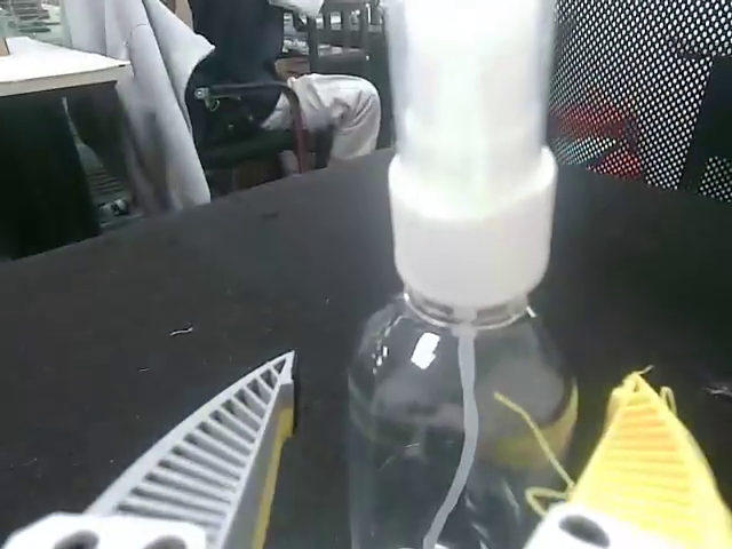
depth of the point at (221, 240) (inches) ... 13.3
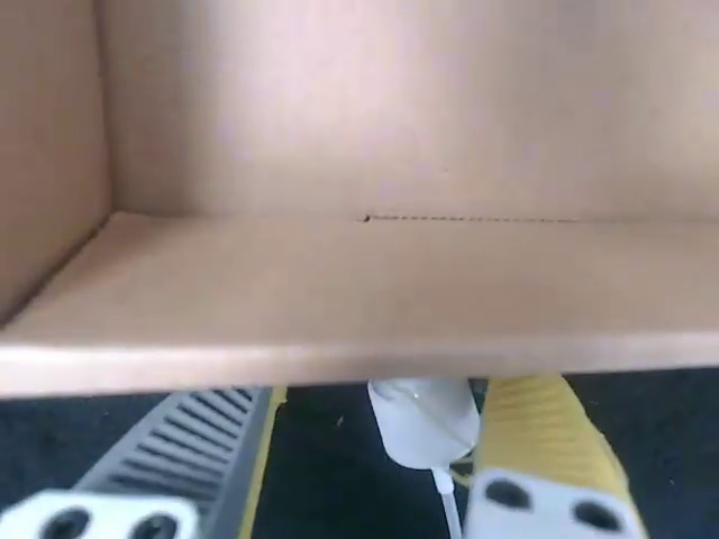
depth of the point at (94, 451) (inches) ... 4.9
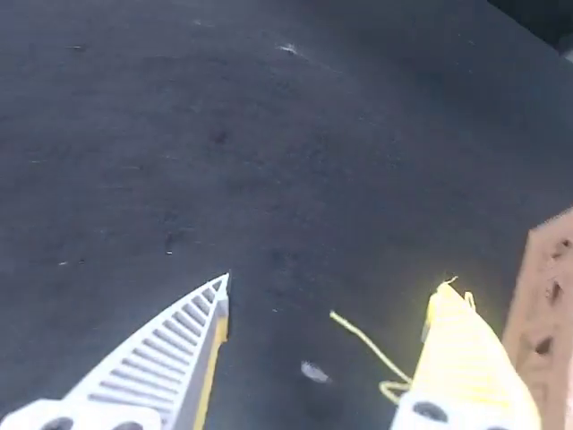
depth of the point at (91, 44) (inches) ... 9.6
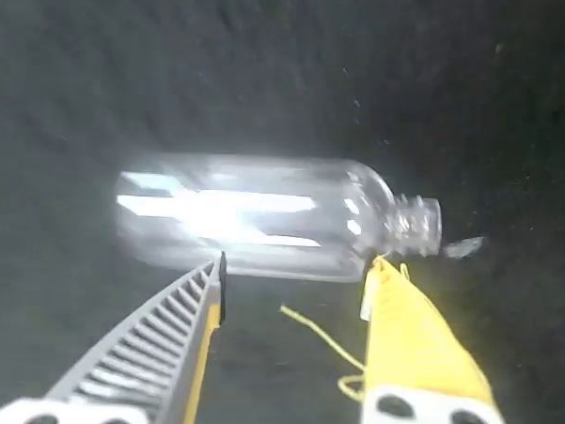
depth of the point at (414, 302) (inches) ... 4.3
